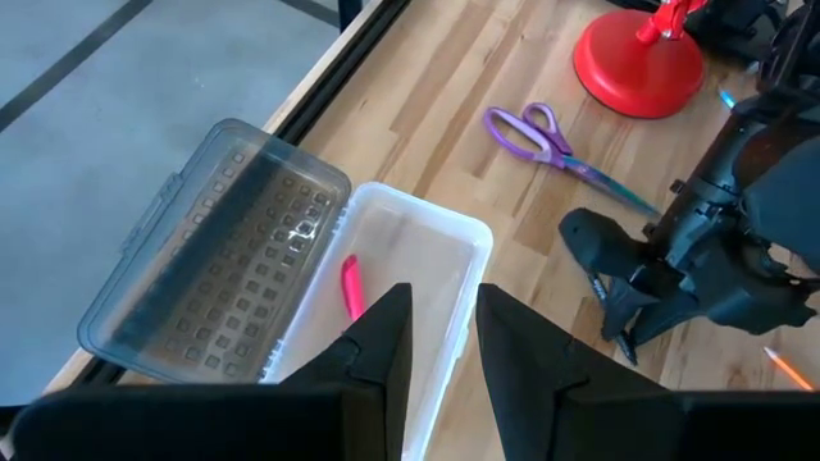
Relative to the gripper, the pink-red marker located at (x=349, y=284) is on the left.
In the pointing direction, the distance still to close between the jaws and the pink-red marker located at (x=349, y=284) is twenty-four centimetres.
